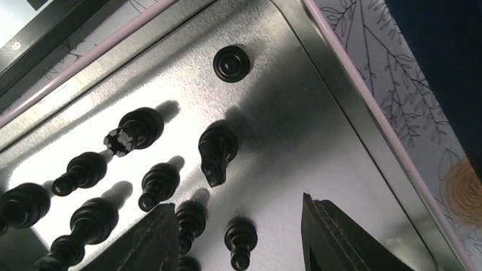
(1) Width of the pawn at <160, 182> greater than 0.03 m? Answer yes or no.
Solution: no
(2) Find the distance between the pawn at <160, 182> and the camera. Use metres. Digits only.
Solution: 0.140
